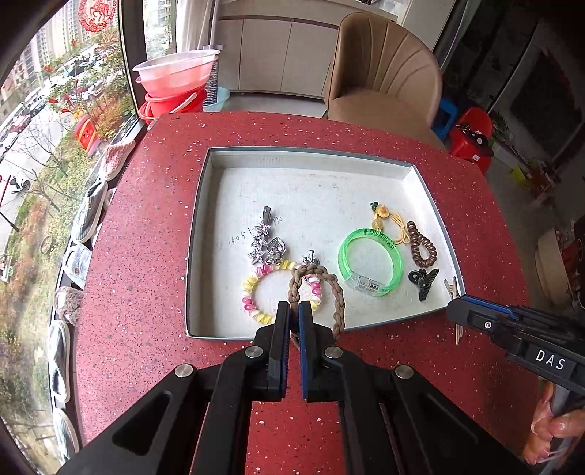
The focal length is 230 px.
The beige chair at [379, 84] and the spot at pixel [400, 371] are 44.5 inches apart.
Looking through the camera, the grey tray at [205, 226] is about 9.0 inches away.
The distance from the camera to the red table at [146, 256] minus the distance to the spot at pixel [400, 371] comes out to 5.5 inches.
